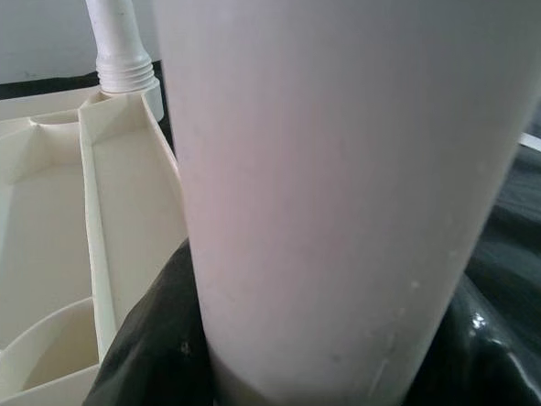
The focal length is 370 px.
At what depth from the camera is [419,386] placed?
0.061m

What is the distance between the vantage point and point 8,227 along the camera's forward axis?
0.264m

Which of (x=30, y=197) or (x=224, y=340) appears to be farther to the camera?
(x=30, y=197)

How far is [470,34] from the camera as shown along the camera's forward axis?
0.043 m

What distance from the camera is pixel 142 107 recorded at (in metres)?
0.336

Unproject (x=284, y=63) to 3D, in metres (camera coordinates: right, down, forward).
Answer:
(0.002, -0.017, 0.046)

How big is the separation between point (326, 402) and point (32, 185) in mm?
322

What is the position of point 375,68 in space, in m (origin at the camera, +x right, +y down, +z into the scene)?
(0.013, -0.016, 0.045)

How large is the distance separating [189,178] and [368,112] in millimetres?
27

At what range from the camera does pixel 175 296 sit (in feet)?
0.204

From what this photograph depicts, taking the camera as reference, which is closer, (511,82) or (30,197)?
(511,82)

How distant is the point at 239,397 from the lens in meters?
0.061

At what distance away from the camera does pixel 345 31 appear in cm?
4.3

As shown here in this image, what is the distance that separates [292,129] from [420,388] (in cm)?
4.7

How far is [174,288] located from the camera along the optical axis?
0.063 m

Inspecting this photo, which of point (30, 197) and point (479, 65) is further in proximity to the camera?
point (30, 197)

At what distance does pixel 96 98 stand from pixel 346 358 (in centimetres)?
35.9

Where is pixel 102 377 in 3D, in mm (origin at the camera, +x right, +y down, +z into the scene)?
(-26, 27, 57)

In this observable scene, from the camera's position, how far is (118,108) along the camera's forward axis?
327 mm
